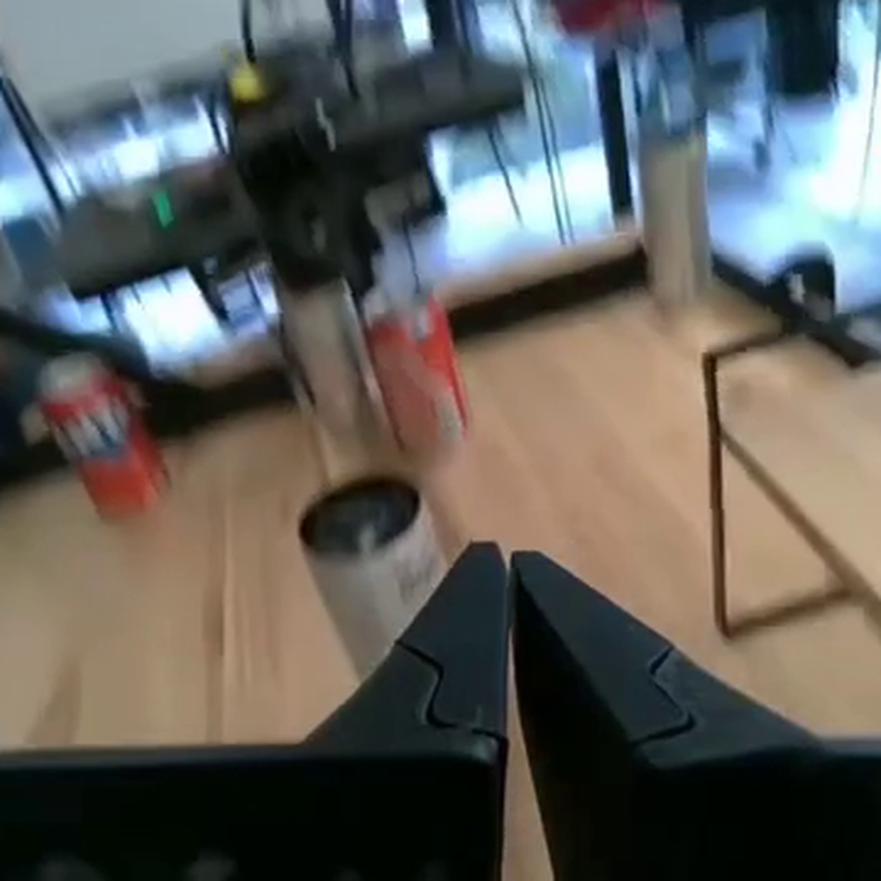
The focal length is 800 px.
Edge to edge, how wide is the red can @ (104,439)?
63mm
Tell me how long the red can @ (104,439) is, end to end.
Somewhere around 138mm.
What distance separates the red can @ (104,439) from the camera?
623mm from the camera.
